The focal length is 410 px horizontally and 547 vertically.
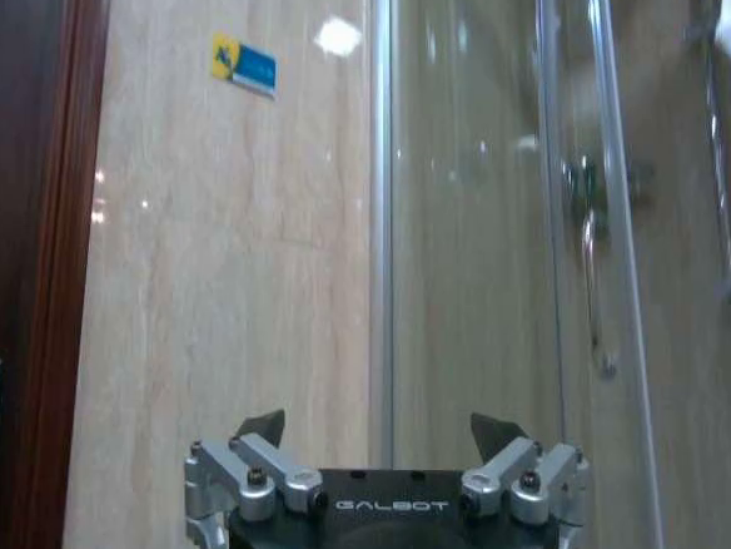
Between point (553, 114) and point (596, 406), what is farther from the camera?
point (553, 114)

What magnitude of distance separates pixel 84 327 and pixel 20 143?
26.5cm

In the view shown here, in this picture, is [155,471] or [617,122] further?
[155,471]

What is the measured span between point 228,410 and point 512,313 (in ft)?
1.58

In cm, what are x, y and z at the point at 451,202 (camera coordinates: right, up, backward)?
(16.0, 10.1, -77.7)

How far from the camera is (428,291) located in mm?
800

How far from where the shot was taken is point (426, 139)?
885 mm

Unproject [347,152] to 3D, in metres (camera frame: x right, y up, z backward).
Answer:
(-0.040, 0.198, -0.894)

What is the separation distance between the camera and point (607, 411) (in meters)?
0.52

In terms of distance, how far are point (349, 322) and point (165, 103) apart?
0.45 meters

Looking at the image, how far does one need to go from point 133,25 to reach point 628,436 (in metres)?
0.87

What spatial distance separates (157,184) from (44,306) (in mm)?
211

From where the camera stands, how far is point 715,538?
1058 millimetres

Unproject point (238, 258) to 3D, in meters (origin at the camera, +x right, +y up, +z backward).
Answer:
(-0.229, 0.021, -0.736)

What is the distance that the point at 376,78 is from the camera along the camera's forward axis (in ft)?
3.12

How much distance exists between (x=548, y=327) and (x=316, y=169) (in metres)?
0.50

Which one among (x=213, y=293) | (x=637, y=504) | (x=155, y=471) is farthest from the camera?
(x=213, y=293)

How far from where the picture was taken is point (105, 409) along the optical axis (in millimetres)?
598

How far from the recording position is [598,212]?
0.55m

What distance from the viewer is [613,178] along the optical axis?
549 mm

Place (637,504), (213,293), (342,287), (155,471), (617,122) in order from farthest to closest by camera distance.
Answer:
(342,287)
(213,293)
(155,471)
(617,122)
(637,504)

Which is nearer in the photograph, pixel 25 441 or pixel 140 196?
pixel 25 441

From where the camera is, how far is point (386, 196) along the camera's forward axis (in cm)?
90.5
